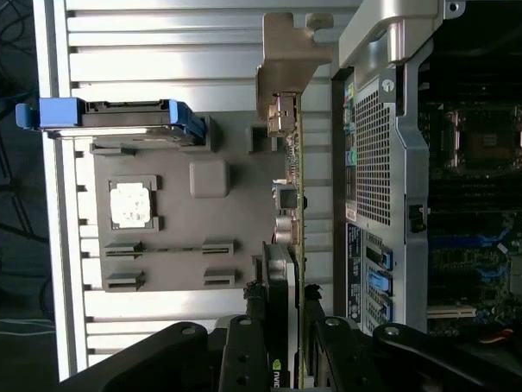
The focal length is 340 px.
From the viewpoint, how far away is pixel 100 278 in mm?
405

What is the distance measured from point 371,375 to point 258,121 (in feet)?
1.107

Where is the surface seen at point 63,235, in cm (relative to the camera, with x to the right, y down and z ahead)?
(-23.5, 4.7, 40.3)

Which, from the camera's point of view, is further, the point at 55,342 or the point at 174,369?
the point at 55,342

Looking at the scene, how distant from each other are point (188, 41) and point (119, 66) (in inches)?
3.31

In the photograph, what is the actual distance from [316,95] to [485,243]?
256mm

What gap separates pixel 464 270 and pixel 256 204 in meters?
0.255

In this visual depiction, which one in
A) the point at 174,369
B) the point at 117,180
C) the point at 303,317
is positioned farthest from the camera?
the point at 117,180

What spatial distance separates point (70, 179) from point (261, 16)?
291 mm

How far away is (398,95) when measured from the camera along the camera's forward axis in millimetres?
246

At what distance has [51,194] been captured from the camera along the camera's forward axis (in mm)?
396

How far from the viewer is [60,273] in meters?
0.404

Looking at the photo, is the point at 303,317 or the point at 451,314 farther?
the point at 451,314

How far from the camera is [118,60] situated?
389mm

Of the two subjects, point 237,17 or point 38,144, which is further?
point 38,144

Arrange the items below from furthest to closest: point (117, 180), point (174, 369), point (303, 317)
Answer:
point (117, 180) > point (303, 317) > point (174, 369)

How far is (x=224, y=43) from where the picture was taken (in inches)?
15.26

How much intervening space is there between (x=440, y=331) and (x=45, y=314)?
1366 mm

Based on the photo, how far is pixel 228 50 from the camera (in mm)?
388

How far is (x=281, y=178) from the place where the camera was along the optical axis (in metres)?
0.395

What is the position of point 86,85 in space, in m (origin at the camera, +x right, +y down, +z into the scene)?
(-0.205, -0.130, 0.395)

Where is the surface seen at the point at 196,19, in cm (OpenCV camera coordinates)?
(-7.4, -20.1, 38.6)

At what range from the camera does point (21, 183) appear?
1215 mm
